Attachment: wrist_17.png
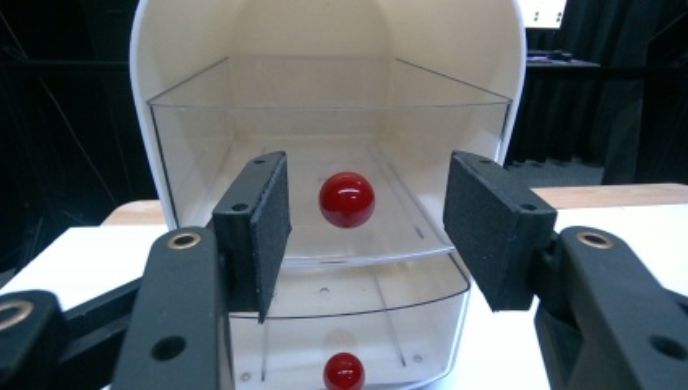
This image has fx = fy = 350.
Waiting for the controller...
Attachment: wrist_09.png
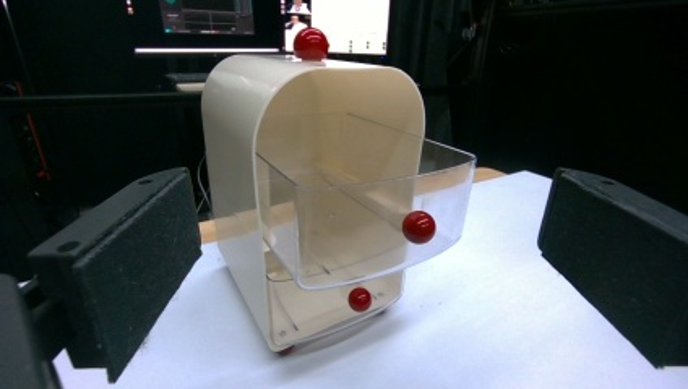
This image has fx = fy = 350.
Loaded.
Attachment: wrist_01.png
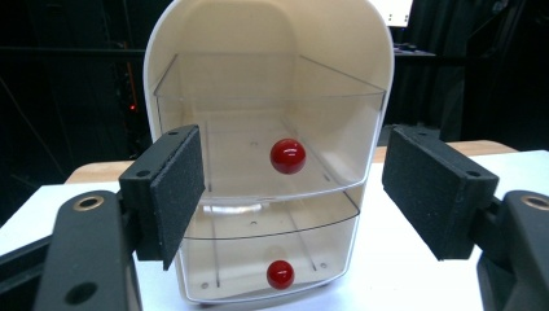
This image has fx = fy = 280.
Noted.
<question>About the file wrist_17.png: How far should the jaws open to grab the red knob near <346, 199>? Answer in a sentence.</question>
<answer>The span of the red knob near <346, 199> from edge to edge is 0.016 m.</answer>
